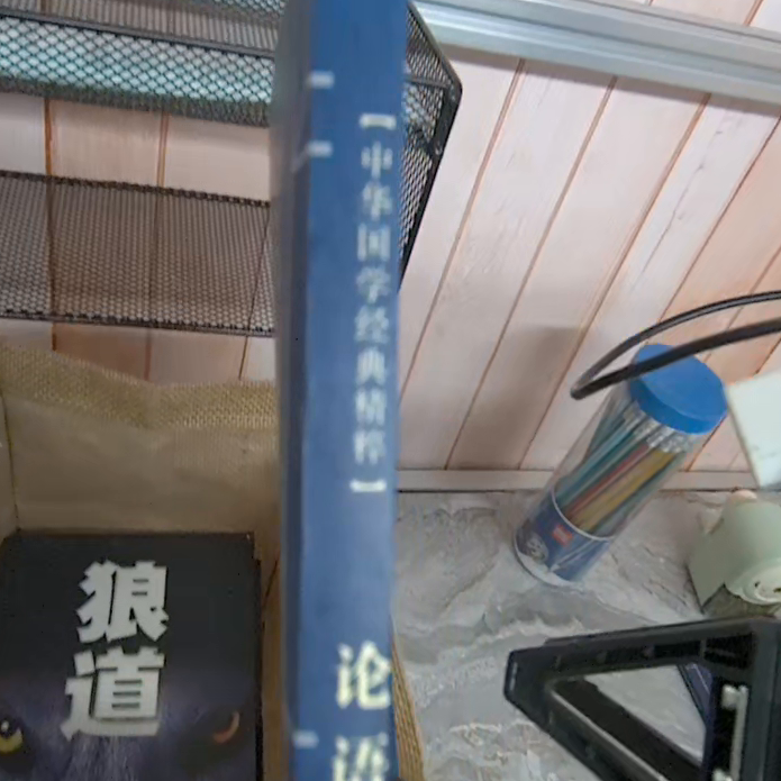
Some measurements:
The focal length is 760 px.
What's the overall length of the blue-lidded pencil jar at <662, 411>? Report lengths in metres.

0.206

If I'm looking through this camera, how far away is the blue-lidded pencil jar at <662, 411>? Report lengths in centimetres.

48.8

